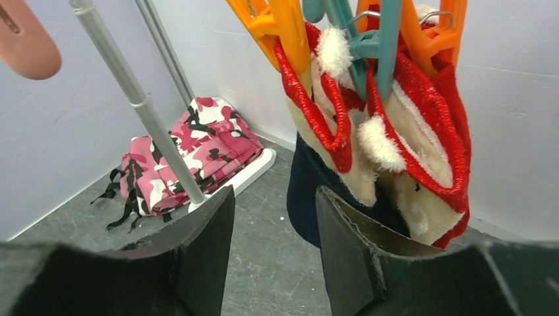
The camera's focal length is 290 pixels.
Operator: checking depth order, the point at (426, 56) or the point at (502, 126) nearer the camera?
Robot: the point at (426, 56)
Operator: checking depth order, the point at (377, 253) or the point at (182, 40) nearer the camera?
Robot: the point at (377, 253)
Operator: checking depth order, the point at (240, 162) or the point at (56, 185) nearer the camera?
Robot: the point at (240, 162)
Operator: Report the depth value at the point at (248, 182). No need to be exact.
Robot: 58 cm
Operator: Next, the distance between the point at (56, 185) and the point at (426, 56). No need to be exact.
Robot: 86 cm
Operator: Taking depth into account, what's the distance between the point at (182, 40) and the point at (248, 182)? No need to be exact.
Robot: 42 cm
Operator: Straight-line distance, the point at (240, 162) to the point at (502, 126)? No need to be exact.
Robot: 43 cm
